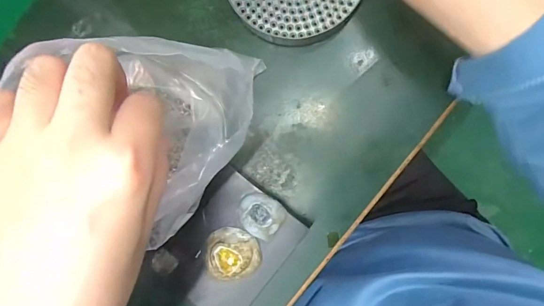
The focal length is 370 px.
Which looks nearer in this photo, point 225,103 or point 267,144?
point 225,103

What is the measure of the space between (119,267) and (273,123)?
0.188m

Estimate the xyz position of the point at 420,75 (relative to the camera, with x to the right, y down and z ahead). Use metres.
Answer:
(0.119, -0.062, 0.298)

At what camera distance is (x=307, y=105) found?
0.306 metres

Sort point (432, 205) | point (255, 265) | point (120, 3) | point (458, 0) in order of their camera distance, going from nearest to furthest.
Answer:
point (458, 0)
point (255, 265)
point (120, 3)
point (432, 205)

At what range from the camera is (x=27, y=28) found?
0.357m

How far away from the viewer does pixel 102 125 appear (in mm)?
147

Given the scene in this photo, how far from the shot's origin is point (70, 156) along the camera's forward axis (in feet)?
0.440

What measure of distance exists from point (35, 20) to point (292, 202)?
1.003 feet

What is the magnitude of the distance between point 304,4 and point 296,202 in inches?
6.36

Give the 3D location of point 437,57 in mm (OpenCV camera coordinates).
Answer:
(131, -76, 294)

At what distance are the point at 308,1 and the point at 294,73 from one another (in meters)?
0.058

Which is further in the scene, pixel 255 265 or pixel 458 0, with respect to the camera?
pixel 255 265

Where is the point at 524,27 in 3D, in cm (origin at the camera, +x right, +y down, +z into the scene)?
(15.3, -7.6, 22.4)

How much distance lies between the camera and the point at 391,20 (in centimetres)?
29.5

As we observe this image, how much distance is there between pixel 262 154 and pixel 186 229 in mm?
86

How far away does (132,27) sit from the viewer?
1.056 ft

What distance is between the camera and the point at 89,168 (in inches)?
5.27

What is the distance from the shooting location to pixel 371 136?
0.307 metres

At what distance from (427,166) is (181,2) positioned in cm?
38.4

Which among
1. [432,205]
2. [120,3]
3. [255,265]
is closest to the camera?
[255,265]

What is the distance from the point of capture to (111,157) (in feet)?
0.450

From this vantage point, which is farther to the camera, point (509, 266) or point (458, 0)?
point (509, 266)
